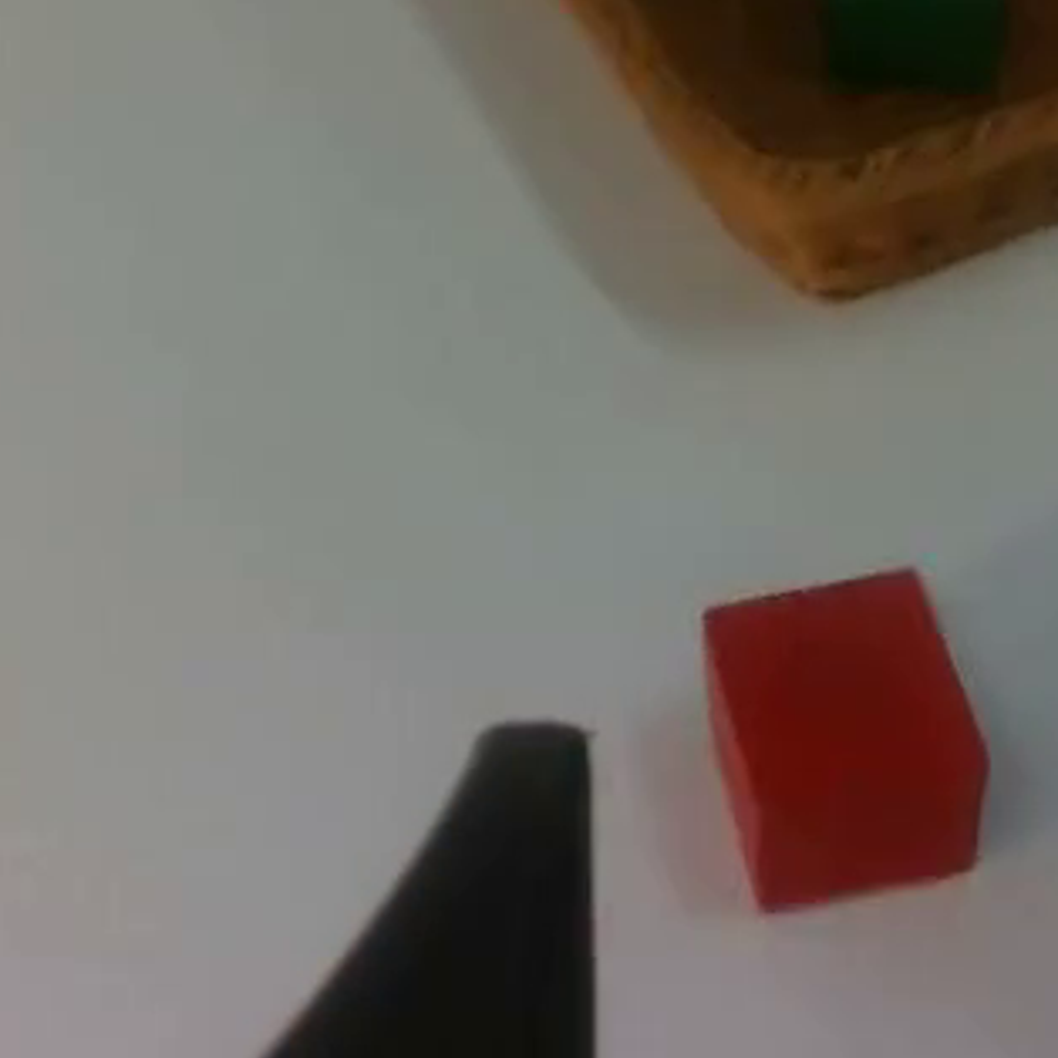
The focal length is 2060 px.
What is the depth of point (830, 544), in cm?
51.7
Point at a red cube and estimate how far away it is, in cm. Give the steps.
Location: (840, 712)
Opposite edges: (819, 586), (878, 887)
Size in pixels = √((878 − 819)² + (887 − 586)²) = 307 px
True size ≈ 6.6 cm
Depth = focal length × true size ÷ size in pixels = 2060 × 6.6 ÷ 307 = 44.3 cm
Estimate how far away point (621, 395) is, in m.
0.556
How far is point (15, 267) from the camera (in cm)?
60.4
